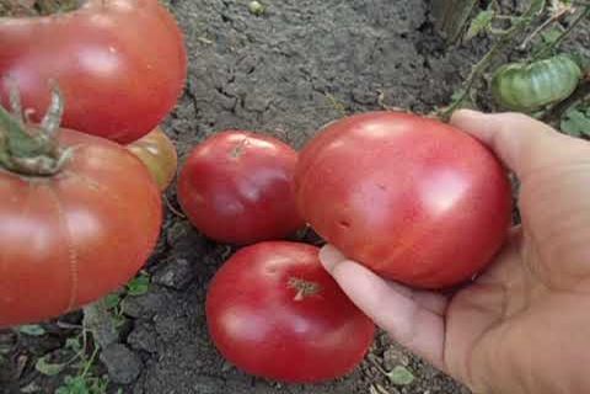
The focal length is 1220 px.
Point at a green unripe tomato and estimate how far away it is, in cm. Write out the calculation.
Pixel: (535, 83)
Edges: (492, 92), (580, 72)
Apparent span = sqrt((580 - 492)^2 + (92 - 72)^2) = 90 px
Physical span: about 5.8 cm
Depth = focal length * physical span / apparent span = 1220 * 5.8 / 90 = 78.6 cm
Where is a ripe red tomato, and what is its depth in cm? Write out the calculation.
Pixel: (406, 196)
Edges: (300, 159), (504, 233)
Apparent span = sqrt((504 - 300)^2 + (233 - 159)^2) = 217 px
Physical span: about 10.4 cm
Depth = focal length * physical span / apparent span = 1220 * 10.4 / 217 = 58.5 cm
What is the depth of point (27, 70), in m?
0.593
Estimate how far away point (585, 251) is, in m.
0.572
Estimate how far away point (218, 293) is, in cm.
67.9
